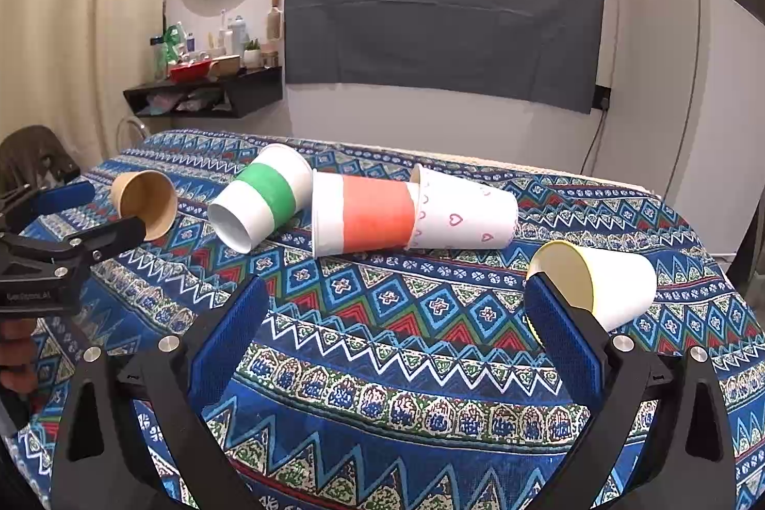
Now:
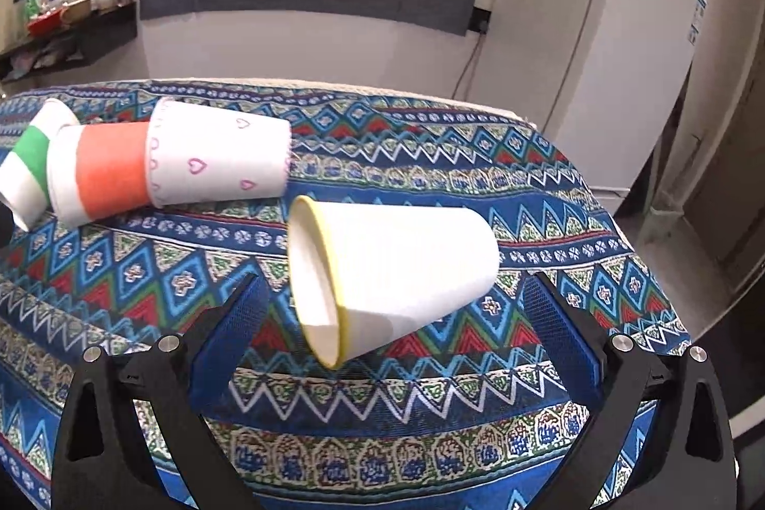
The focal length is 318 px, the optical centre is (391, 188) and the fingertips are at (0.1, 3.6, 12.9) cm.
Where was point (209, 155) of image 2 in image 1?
[464, 212]
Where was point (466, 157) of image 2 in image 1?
[618, 225]
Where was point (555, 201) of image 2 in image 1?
[680, 256]
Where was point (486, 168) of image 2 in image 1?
[632, 232]
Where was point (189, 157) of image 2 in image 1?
[450, 212]
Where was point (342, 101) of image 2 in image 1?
[521, 179]
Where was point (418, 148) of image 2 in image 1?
[585, 217]
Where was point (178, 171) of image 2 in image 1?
[439, 222]
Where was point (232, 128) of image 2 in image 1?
[479, 195]
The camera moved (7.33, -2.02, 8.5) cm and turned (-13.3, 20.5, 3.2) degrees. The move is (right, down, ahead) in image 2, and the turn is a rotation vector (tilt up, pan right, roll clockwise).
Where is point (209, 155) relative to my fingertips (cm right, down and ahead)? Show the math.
Same point in image 1: (464, 212)
Lens distortion: too large to triangulate
Depth ≈ 16.2 cm
Right of the camera ≈ -10.5 cm
Down from the camera ≈ -1.9 cm
From the fingertips = (right, down, depth) − fingertips = (-10.5, -1.9, 16.2) − (0.1, 3.6, 12.9) = (-10.6, -5.5, 3.3) cm
If I closed now, would that point be between the fingertips? no
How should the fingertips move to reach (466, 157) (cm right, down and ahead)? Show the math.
Same point in image 1: (618, 225)
Lens distortion: too large to triangulate
Depth ≈ 29.5 cm
Right of the camera = (x − centre x) × depth / focal length = (466 − 391) × 29.5 / 318 = 7.0 cm
Down from the camera = (y − centre y) × depth / focal length = (157 − 188) × 29.5 / 318 = -2.9 cm
From the fingertips = (right, down, depth) − fingertips = (7.0, -2.9, 29.5) − (0.1, 3.6, 12.9) = (6.9, -6.5, 16.6) cm
If I closed now, would that point be between the fingertips? no
